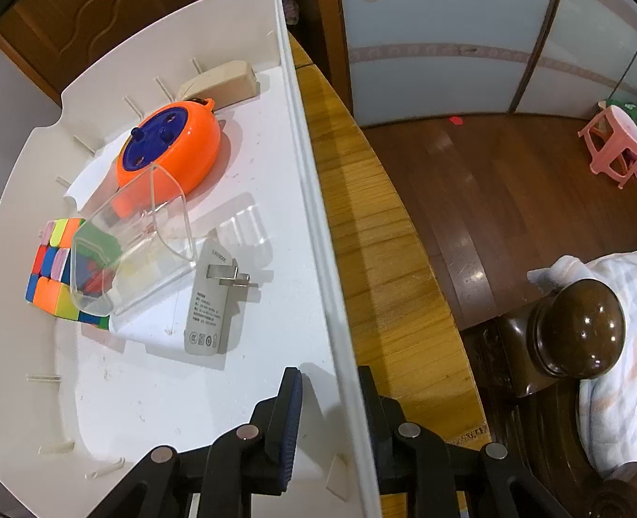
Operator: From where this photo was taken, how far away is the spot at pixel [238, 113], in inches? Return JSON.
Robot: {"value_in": 8}
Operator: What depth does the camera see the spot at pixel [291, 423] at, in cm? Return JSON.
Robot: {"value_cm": 8}
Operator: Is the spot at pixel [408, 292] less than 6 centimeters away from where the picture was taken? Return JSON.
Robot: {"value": false}
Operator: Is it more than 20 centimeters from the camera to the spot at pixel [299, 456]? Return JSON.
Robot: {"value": false}
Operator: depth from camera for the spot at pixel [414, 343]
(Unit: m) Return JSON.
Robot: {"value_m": 0.12}
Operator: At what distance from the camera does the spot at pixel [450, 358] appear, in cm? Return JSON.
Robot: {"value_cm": 12}
